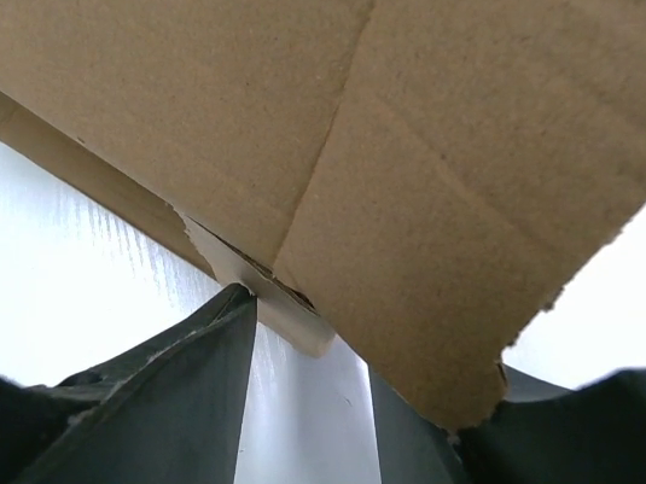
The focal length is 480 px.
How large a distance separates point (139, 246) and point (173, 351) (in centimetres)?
13.6

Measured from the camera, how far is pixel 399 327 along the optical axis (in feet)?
0.236

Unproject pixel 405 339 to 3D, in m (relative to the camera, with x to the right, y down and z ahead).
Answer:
(0.012, 0.015, 0.072)

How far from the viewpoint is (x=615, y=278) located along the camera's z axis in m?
0.218

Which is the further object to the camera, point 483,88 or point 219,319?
point 219,319

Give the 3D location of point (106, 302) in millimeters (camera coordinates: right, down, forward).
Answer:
(-93, 26, 201)

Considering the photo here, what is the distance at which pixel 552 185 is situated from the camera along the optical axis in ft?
0.174

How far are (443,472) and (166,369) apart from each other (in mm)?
43

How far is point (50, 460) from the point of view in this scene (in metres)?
0.043

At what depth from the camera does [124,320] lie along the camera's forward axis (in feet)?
0.654

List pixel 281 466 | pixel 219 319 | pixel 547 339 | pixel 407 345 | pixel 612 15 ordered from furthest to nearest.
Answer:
pixel 547 339, pixel 281 466, pixel 219 319, pixel 407 345, pixel 612 15

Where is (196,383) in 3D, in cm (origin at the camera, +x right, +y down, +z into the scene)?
(-2.2, 2.4, 8.1)

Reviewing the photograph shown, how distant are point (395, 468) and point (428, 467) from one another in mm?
30

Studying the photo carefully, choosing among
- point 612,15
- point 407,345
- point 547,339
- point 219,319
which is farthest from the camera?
point 547,339

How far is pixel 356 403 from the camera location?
0.642ft

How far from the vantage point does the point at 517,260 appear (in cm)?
5.8

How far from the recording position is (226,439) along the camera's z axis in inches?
4.32

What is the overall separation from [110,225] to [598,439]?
0.211 m

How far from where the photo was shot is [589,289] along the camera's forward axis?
216 millimetres

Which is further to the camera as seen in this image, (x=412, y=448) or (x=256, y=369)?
(x=256, y=369)

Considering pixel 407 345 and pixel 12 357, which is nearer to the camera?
pixel 407 345
